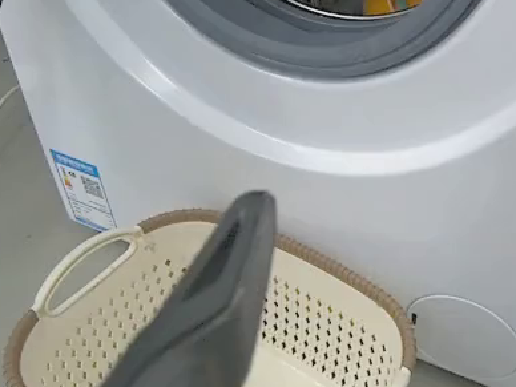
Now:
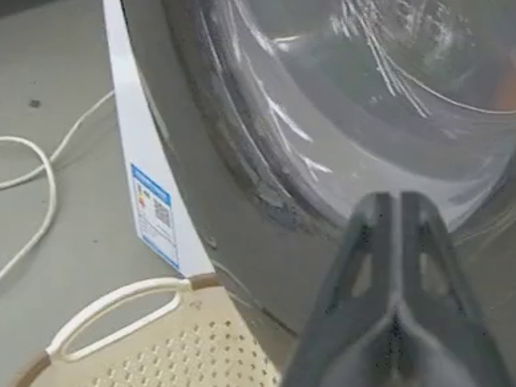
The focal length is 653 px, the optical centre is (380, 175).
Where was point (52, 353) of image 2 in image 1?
[37, 310]
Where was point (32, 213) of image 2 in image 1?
out of view
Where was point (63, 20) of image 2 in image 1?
out of view
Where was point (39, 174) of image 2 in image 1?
out of view
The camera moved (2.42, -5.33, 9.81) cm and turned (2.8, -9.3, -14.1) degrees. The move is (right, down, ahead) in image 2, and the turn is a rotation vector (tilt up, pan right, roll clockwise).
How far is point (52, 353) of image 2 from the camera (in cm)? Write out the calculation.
In image 1: (37, 310)
Lens distortion: small
Corrected for the turn = (37, 310) rotated by (-2.8, 9.3, 14.1) degrees = (135, 262)
Parallax in y = 262 - 353 = -91 px
Pixels from centre = 262 - 175 = 87 px
Depth = (focal length * move down - pixels from centre * move ahead) / parallax = (653 * (-5.33) - 87 * 9.81) / (-91) = (-3480.49 - 853.47) / (-91) = -4333.96 / (-91) = 47.6 cm
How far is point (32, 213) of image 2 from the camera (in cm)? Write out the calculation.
In image 1: out of view, so can't triangulate
Depth by eye ~ 80.0 cm
